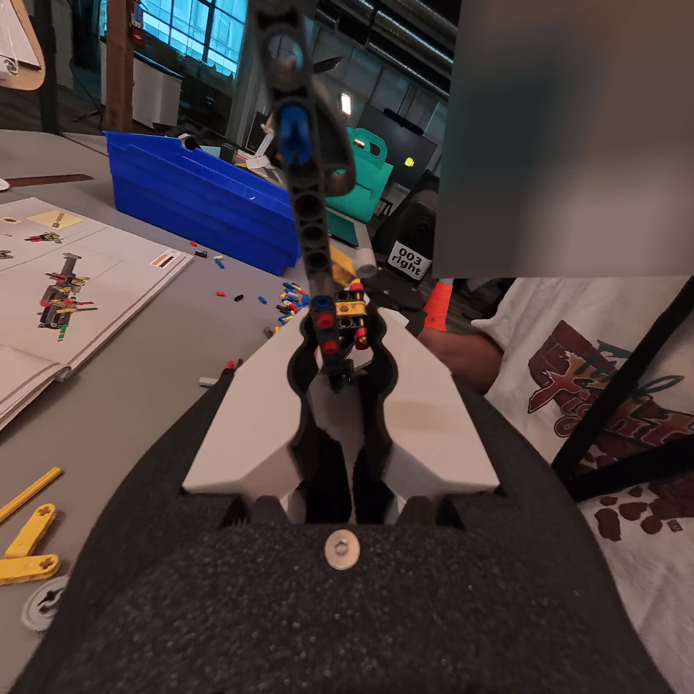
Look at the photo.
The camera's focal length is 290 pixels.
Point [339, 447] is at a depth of 0.266 m.
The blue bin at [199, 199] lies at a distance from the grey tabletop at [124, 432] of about 0.370 m.
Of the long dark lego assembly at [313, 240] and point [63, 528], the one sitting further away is point [63, 528].
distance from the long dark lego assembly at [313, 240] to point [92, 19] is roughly 6.508 m
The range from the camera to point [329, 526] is 0.053 m.
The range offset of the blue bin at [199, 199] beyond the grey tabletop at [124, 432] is 0.232 m.
